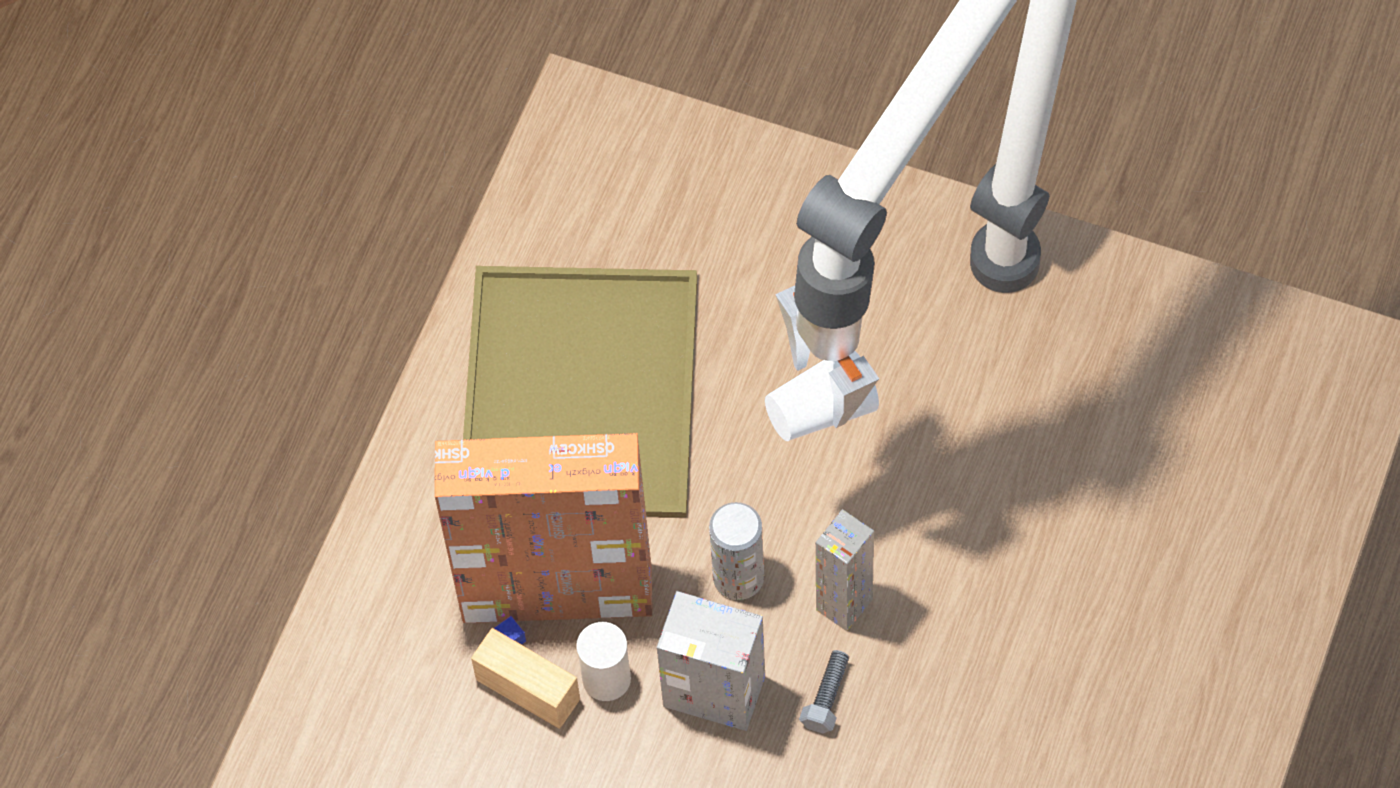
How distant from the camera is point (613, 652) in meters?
3.865

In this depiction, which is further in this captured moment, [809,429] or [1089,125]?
[1089,125]

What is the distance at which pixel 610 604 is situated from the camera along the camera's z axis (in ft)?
12.949

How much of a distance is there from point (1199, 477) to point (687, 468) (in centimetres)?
53.2

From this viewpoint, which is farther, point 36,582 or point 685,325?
point 36,582

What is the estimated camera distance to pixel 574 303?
4137mm

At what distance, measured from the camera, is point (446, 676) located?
12.979 feet

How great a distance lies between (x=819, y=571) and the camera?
3878 millimetres

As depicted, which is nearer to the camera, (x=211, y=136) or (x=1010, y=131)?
(x=1010, y=131)

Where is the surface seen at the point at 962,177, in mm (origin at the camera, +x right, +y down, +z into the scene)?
(341, -282, 5045)

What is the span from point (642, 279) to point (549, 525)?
0.459 m

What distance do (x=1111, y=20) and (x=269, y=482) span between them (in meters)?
1.272

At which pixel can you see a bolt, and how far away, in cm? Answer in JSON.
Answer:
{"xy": [826, 695], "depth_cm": 391.0}

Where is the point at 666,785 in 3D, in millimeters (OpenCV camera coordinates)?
(-34, 393, 3896)

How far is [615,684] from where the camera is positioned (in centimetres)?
390.5

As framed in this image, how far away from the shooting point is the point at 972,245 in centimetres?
412.0

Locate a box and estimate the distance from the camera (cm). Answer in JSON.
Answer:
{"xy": [711, 660], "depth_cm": 378.4}

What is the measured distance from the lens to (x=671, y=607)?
12.501 ft

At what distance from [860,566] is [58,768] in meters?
1.308
